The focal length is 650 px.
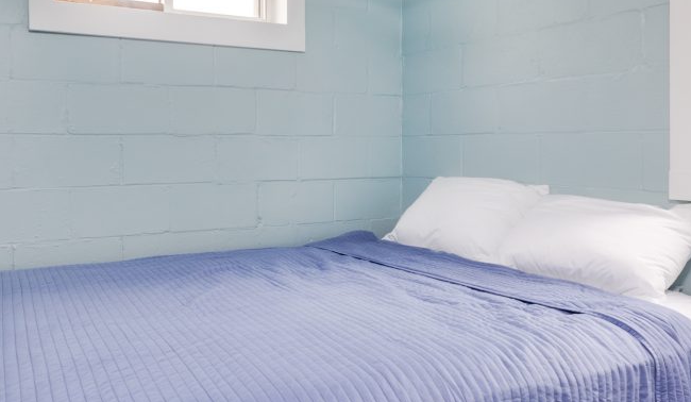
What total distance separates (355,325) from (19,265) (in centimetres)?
158

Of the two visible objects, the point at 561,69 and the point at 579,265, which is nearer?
the point at 579,265

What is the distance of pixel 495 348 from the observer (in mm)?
1508

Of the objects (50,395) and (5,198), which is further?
(5,198)

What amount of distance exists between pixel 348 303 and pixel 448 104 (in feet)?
5.33

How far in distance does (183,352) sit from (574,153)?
1.83 m

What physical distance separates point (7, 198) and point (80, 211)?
0.28 metres

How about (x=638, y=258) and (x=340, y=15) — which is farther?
(x=340, y=15)

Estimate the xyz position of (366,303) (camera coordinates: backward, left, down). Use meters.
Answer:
(-1.90, -0.06, 0.29)

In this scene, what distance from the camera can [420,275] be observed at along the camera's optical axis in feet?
7.56

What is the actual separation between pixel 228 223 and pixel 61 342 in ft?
5.00

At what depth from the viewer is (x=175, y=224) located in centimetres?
286

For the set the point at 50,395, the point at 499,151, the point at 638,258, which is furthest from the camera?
the point at 499,151

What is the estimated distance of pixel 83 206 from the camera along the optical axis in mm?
2641

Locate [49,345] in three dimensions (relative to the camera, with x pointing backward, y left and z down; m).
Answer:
(-1.47, 0.68, 0.33)

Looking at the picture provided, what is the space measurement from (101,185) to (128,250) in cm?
30

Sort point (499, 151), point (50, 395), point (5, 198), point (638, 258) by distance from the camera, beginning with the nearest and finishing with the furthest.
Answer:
point (50, 395)
point (638, 258)
point (5, 198)
point (499, 151)

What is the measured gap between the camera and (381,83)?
345 cm

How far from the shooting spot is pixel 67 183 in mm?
2603

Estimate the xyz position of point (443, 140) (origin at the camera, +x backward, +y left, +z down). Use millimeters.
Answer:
(-3269, -479, -299)

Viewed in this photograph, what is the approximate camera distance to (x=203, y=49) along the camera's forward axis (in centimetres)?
289

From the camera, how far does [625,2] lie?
8.05 feet

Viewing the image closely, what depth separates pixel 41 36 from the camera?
8.27 ft
